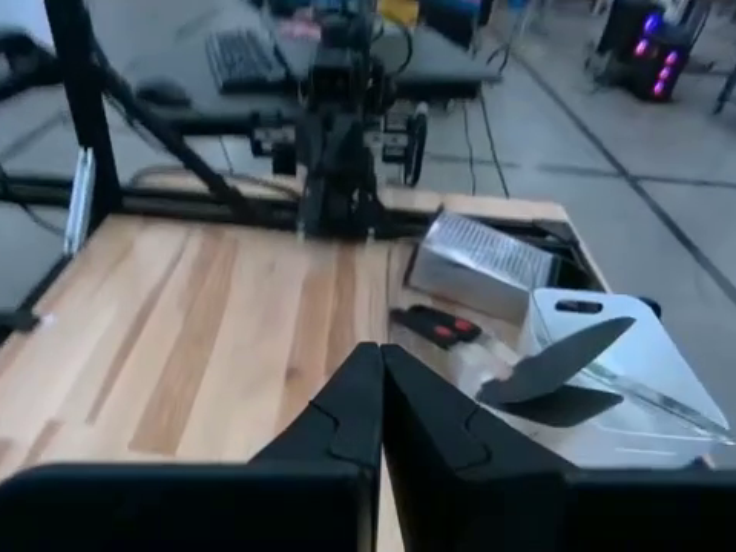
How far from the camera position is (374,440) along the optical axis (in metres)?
0.07

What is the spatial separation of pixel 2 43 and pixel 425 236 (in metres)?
0.75

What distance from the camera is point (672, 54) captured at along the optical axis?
15.129 feet

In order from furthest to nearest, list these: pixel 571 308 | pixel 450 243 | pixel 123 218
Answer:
1. pixel 123 218
2. pixel 450 243
3. pixel 571 308

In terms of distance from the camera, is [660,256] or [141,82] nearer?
[141,82]

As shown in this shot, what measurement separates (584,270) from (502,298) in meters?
0.15

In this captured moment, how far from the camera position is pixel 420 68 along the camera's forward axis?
3.552ft

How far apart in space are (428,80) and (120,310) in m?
0.78

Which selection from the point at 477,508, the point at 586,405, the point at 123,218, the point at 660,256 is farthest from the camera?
the point at 660,256

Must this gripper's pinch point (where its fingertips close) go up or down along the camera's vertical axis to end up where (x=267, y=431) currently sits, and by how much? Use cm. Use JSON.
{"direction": "down", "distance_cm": 13.6}

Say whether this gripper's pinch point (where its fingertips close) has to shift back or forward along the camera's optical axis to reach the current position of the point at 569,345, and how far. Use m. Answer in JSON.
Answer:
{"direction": "forward", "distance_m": 0.354}

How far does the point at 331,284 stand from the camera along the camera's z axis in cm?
68.8

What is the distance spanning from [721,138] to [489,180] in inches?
92.86

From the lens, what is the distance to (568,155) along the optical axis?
140.52 inches

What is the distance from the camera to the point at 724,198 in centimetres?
325.2

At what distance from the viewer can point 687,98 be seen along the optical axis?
16.369 ft

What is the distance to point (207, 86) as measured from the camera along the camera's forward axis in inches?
42.01

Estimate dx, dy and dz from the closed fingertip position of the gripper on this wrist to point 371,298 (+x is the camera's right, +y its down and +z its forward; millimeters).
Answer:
(1, 11, 565)

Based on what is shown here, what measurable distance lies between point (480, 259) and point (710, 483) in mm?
632

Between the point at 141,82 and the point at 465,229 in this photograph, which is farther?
the point at 141,82

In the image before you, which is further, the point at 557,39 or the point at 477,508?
the point at 557,39

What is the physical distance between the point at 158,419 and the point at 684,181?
3.79 m

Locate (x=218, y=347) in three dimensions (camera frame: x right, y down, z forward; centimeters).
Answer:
(-17.5, 8.3, 57.0)

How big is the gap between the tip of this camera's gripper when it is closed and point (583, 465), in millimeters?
457

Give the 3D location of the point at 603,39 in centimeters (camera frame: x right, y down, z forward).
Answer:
(232.3, -235.1, 509.9)

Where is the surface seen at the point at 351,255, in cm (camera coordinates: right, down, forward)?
(-2.6, -3.1, 75.2)

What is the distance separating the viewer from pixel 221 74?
1.08m
